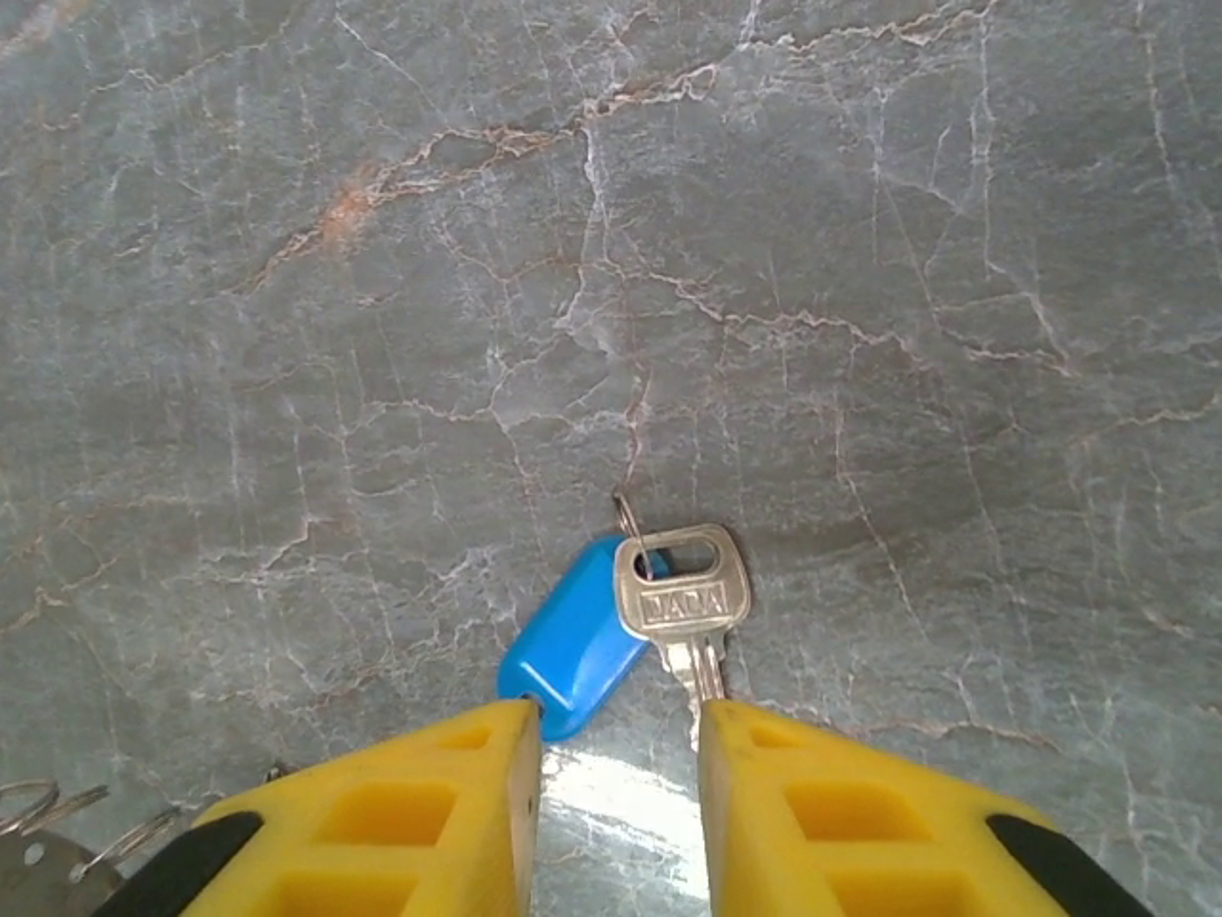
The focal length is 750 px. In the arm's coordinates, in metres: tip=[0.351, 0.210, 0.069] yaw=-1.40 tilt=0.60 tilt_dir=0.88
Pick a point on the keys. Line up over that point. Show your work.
Keys: pixel (682, 597)
Going straight down, the gripper lands at: (727, 639)
Offset right in the picture: about -0.009 m
Offset up in the picture: about 0.008 m
Picture right, in the arm's axes = (cos(yaw), sin(yaw)) = (cos(-1.40), sin(-1.40)) = (0.170, -0.985)
Picture up, in the arm's axes = (-sin(yaw), cos(yaw)) = (0.985, 0.170)
Move = offset right * picture right + offset up * picture up = -0.009 * (0.170, -0.985) + 0.008 * (0.985, 0.170) = (0.006, 0.010) m
New position = tip + move = (0.351, 0.210) + (0.006, 0.010) = (0.357, 0.220) m
Distance to move = sqrt(0.006^2 + 0.010^2) = 0.012 m
Already lined up (within 0.02 m)? 0.012 < 0.02, so yes
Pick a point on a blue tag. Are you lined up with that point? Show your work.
Blue tag: pixel (573, 646)
Going straight down, the gripper lands at: (727, 639)
Offset right in the picture: about -0.030 m
Offset up in the picture: about -0.004 m
Picture right, in the arm's axes = (cos(yaw), sin(yaw)) = (cos(-1.40), sin(-1.40)) = (0.170, -0.985)
Picture up, in the arm's axes = (-sin(yaw), cos(yaw)) = (0.985, 0.170)
Move = offset right * picture right + offset up * picture up = -0.030 * (0.170, -0.985) + (-0.004) * (0.985, 0.170) = (-0.009, 0.029) m
New position = tip + move = (0.351, 0.210) + (-0.009, 0.029) = (0.342, 0.239) m
Distance to move = sqrt((-0.009)^2 + 0.029^2) = 0.030 m
Lined up (within 0.02 m)? 0.030 >= 0.02, so no
